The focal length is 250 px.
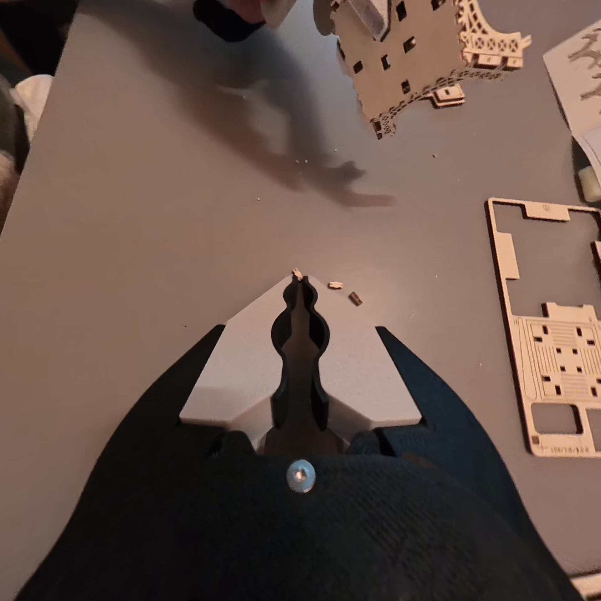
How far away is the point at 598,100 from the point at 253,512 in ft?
1.148

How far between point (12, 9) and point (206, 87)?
28.1 centimetres

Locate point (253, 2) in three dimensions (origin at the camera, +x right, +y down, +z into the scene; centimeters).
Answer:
(-2.9, -18.2, 15.4)

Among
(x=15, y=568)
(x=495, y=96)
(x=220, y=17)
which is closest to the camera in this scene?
(x=15, y=568)

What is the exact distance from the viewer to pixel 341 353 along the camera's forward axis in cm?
8.3

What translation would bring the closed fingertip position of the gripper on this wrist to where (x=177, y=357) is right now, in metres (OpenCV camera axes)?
(-0.068, 0.046, -0.014)

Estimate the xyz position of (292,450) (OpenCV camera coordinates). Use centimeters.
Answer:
(-0.4, 7.9, 13.2)

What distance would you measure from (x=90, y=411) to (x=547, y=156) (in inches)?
14.00

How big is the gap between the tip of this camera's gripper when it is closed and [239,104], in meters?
0.143

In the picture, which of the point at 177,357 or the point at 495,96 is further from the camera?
the point at 495,96

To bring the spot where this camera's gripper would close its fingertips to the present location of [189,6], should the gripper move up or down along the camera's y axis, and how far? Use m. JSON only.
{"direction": "up", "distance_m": 0.228}

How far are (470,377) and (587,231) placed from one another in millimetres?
150

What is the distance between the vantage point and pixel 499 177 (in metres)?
0.191

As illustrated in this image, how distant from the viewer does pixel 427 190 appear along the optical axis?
18.3 cm

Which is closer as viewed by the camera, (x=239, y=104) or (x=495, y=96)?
(x=239, y=104)

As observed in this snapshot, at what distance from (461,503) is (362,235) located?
14.7 cm

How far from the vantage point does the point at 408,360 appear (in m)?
0.080

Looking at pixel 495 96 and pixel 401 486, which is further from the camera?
pixel 495 96

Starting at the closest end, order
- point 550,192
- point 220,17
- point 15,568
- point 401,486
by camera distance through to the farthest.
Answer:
point 401,486
point 15,568
point 220,17
point 550,192

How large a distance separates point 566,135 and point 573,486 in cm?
25.7

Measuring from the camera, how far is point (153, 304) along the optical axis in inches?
5.71

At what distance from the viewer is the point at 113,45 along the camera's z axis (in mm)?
190

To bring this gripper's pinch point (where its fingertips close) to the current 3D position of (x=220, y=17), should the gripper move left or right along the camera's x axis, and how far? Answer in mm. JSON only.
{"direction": "left", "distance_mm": 54}

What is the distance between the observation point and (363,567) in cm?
3.9

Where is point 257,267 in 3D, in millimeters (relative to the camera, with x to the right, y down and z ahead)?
(-27, -20, 156)

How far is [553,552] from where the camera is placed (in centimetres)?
13.0

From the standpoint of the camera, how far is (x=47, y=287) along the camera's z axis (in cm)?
14.2
